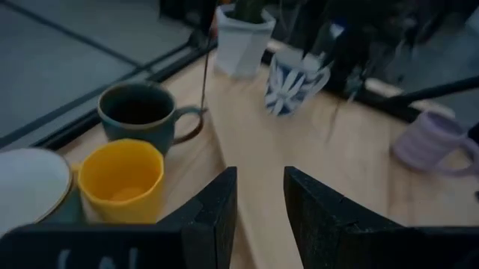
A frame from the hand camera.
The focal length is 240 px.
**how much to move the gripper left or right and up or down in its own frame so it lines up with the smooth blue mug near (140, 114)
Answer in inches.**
It's 6.5 inches to the left and 1.5 inches down.

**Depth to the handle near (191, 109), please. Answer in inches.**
Somewhere near 13.7 inches.

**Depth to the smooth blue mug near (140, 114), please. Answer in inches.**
Somewhere near 14.4 inches.

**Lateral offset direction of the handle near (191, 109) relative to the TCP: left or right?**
I'd say left.

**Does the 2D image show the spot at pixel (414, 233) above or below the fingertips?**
The spot at pixel (414, 233) appears below the fingertips in the 2D image.

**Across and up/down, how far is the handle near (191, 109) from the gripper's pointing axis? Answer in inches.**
To line the gripper up with the handle near (191, 109) in its own frame, it should move 3.2 inches to the left and 1.0 inches down.

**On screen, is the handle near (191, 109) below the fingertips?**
No.

